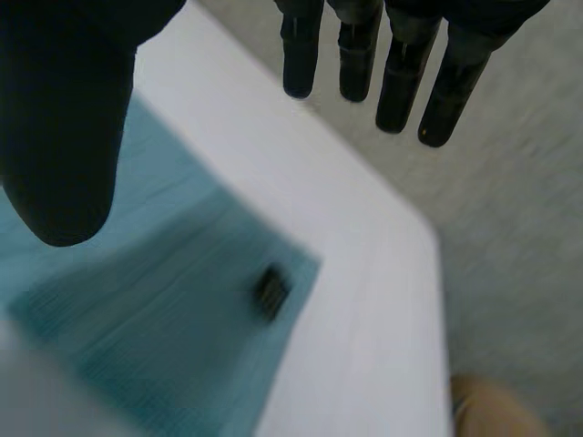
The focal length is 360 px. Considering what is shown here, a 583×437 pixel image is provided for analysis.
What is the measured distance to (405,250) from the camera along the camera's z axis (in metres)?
0.53

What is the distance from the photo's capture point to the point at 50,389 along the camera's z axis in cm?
16.3

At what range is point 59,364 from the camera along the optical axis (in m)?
0.17

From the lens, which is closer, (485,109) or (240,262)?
(240,262)

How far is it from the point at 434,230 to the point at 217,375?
0.57m

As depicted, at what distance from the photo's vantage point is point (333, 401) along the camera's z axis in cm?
26.2

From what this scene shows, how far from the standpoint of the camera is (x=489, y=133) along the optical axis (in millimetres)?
586

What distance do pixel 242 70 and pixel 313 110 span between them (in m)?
0.15

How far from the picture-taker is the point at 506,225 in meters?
0.64

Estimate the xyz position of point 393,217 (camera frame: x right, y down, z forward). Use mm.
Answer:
(175, 3, 596)

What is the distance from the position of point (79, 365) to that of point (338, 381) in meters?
0.18

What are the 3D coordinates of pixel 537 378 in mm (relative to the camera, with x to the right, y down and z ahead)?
(527, 344, 750)

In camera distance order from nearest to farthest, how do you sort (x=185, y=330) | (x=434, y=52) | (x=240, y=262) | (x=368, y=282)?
(x=185, y=330)
(x=240, y=262)
(x=368, y=282)
(x=434, y=52)

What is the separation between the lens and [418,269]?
52.0 cm

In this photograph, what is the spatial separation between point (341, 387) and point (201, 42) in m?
0.52

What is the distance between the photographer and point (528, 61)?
0.53 m

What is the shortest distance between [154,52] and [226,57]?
16.8 centimetres

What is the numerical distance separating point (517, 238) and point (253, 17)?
2.017ft

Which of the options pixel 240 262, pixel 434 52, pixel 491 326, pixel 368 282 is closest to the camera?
pixel 240 262

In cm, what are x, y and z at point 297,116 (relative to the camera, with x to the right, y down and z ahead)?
(1.6, -16.9, 61.1)

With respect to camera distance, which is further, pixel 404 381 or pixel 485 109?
pixel 485 109

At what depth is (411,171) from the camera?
652mm
